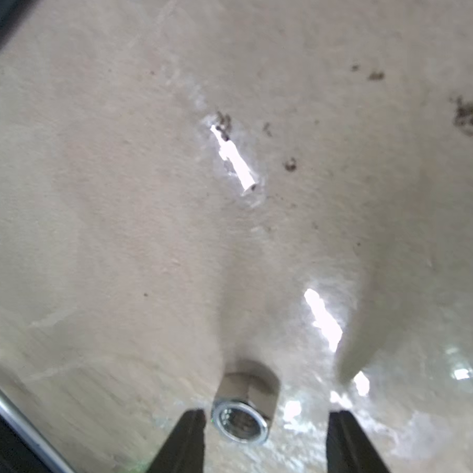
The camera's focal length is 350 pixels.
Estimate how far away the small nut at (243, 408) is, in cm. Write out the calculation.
Real size ≈ 2.0 cm
Edges: (234, 440), (253, 374)
Apparent size = √((253 - 234)² + (440 - 374)²) = 69 px
Distance from the camera = focal length · real size / apparent size = 350 · 2.0 / 69 = 10.1 cm
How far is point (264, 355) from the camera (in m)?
0.10
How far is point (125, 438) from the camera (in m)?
0.14
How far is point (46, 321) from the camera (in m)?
0.12
